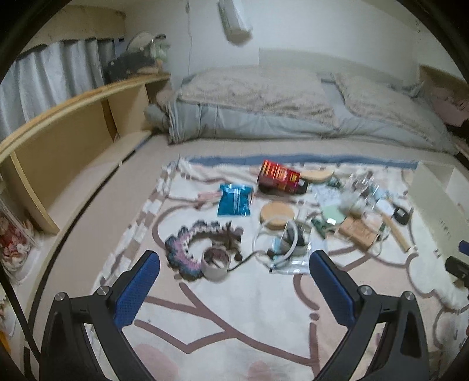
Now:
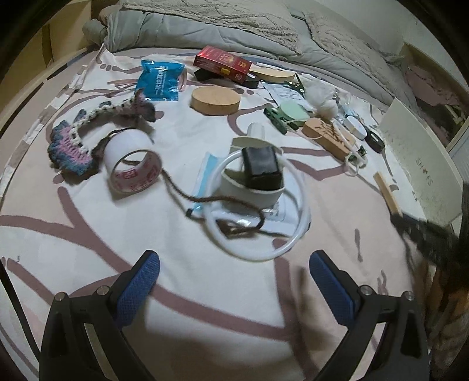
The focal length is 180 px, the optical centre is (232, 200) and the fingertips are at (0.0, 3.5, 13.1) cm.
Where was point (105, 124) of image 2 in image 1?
[203, 239]
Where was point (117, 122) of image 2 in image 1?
[212, 238]
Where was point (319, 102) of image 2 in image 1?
[350, 205]
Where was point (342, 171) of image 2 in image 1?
[365, 259]
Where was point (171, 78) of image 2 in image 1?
[244, 198]
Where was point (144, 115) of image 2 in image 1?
[234, 238]
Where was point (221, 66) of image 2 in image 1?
[278, 182]
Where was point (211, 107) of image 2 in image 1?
[275, 226]
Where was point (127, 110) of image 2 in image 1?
[220, 233]
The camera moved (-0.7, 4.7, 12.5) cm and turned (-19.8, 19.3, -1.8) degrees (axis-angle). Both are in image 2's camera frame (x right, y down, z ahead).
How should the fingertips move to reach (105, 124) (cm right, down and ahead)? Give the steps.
Match in image 1: (203, 239)
Lens distortion: too large to triangulate
Depth by eye ≈ 15.4 cm
Right of the camera ≈ -14.6 cm
Down from the camera ≈ -8.7 cm
From the fingertips = (right, down, depth) − fingertips = (-14.6, -8.7, 15.4) − (0.0, 3.5, 13.1) = (-14.6, -12.2, 2.3) cm
Is that point where the fingertips would close? no
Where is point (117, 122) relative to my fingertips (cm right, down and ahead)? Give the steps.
Match in image 1: (212, 238)
Lens distortion: too large to triangulate
Depth by eye ≈ 16.1 cm
Right of the camera ≈ -13.2 cm
Down from the camera ≈ -9.0 cm
From the fingertips = (right, down, depth) − fingertips = (-13.2, -9.0, 16.1) − (0.0, 3.5, 13.1) = (-13.2, -12.5, 3.0) cm
Is that point where the fingertips would close? no
